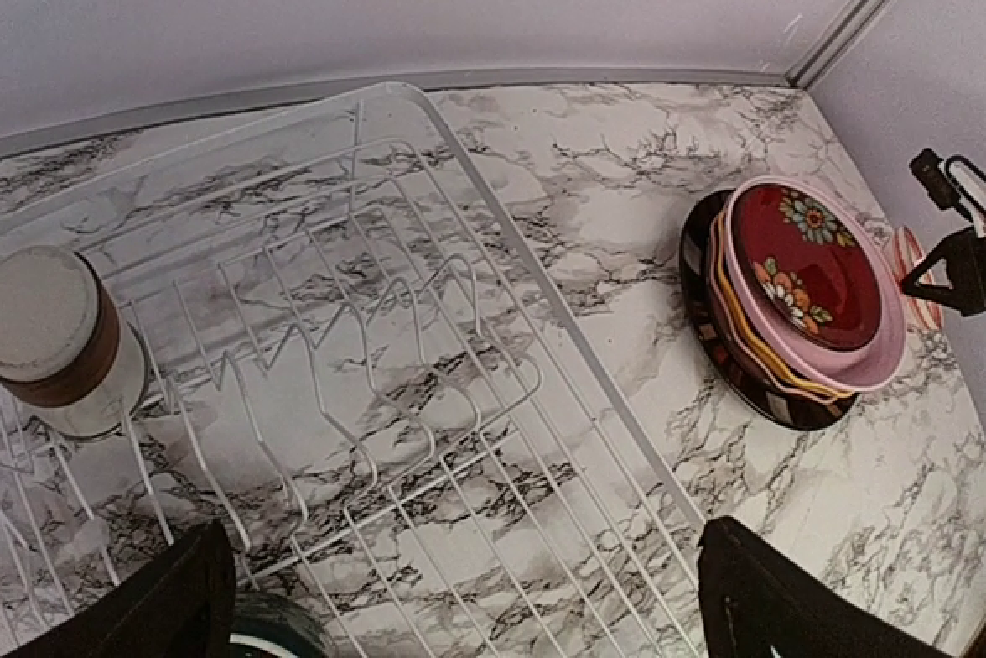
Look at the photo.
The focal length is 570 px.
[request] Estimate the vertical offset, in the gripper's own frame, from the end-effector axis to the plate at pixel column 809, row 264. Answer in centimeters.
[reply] down 7.6
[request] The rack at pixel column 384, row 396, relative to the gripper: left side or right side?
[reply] left
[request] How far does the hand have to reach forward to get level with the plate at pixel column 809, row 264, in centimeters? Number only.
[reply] 30.9
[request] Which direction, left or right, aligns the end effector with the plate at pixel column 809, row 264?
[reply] right
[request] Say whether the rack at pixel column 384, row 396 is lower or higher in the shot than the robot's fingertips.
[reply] higher
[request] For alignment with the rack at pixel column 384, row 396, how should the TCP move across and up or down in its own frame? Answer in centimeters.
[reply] left 4.7 / down 12.0
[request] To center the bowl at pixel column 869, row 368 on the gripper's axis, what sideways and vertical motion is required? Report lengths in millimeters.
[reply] right 312 / down 127
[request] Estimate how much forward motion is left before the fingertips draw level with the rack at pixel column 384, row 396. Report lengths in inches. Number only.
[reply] 8.2
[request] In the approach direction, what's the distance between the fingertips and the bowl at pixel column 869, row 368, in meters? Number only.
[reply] 0.228
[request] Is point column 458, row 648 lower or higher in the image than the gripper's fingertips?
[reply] lower
